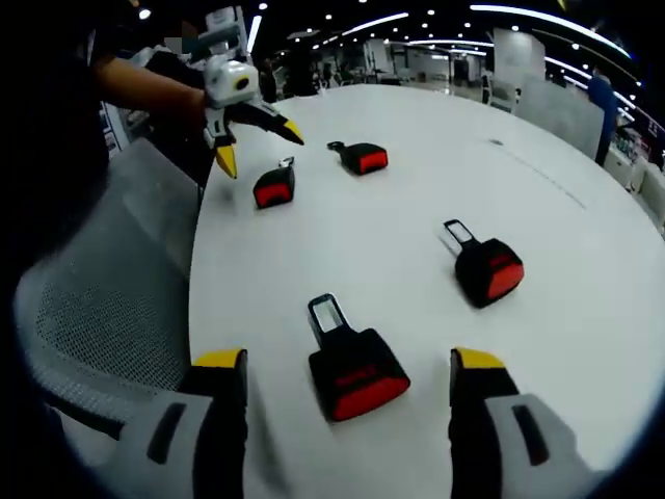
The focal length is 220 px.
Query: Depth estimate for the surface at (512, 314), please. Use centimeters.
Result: It's roughly 13.2 centimeters from the lens.
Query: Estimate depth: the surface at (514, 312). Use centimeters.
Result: Roughly 13.2 centimeters from the viewpoint.
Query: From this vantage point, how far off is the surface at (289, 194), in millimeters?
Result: Roughly 264 millimeters.
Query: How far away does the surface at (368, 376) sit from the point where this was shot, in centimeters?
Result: 10.1 centimeters or so.
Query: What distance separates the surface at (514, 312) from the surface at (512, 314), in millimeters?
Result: Looks like 3 millimeters.
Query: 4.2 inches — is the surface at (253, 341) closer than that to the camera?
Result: No
